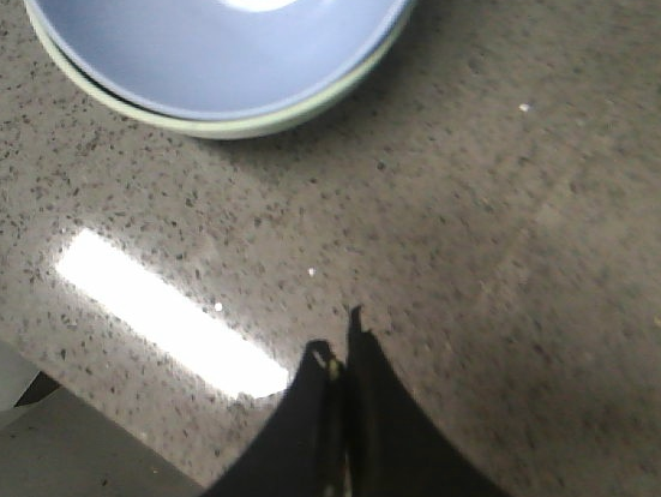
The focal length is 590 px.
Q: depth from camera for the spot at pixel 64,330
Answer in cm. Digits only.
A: 23.3
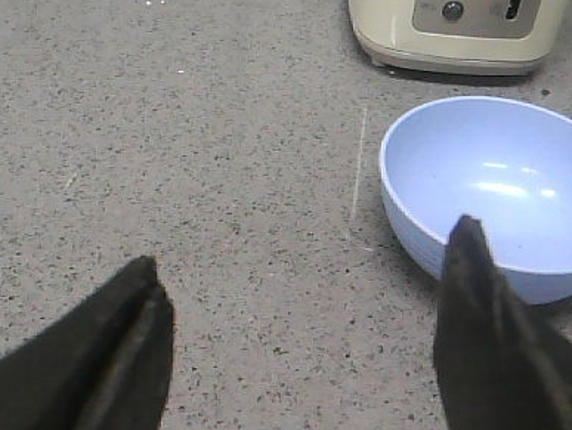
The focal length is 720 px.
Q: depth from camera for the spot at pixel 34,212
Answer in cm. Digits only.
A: 40.3
